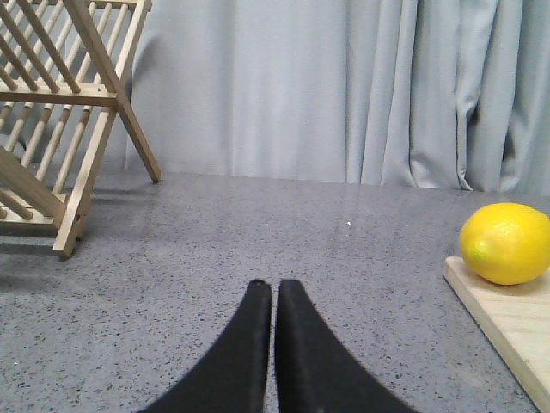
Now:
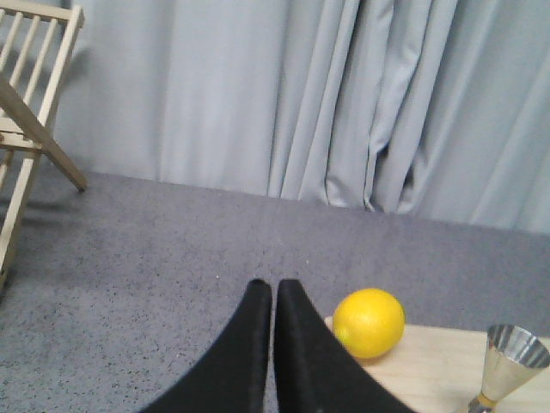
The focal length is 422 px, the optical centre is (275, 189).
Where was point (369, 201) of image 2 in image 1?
[464, 179]
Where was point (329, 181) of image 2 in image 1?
[414, 161]
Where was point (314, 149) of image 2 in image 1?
[394, 120]
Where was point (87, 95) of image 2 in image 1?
[159, 88]
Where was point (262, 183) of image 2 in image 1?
[339, 172]
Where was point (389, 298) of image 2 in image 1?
[530, 209]
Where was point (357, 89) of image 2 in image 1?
[436, 46]
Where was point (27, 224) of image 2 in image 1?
[104, 203]
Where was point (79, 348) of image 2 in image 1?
[159, 284]
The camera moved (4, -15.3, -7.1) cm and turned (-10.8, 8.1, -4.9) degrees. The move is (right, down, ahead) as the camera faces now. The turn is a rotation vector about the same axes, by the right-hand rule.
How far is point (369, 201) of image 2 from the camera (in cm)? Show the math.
Same point in image 1: (464, 179)
Lens distortion: small
Corrected for the turn = (464, 179) rotated by (10.8, -8.1, 4.9) degrees = (402, 114)
Disparity in y = 114 − 201 = -87 px
Pixels from centre = 114 − 189 = -75 px
Depth = (focal length × move down − pixels from centre × move ahead) ÷ disparity = (422 × (-15.3) − (-75) × (-7.1)) ÷ (-87) = (-6456.6 − 532.5) ÷ (-87) = -6989.1 ÷ (-87) = 80.3 cm
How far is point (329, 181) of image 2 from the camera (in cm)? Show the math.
Same point in image 1: (414, 161)
Lens distortion: small
Corrected for the turn = (414, 161) rotated by (10.8, -8.1, 4.9) degrees = (358, 91)
Disparity in y = 91 − 181 = -90 px
Pixels from centre = 91 − 189 = -98 px
Depth = (focal length × move down − pixels from centre × move ahead) ÷ disparity = (422 × (-15.3) − (-98) × (-7.1)) ÷ (-90) = (-6456.6 − 695.8) ÷ (-90) = -7152.4 ÷ (-90) = 79.5 cm
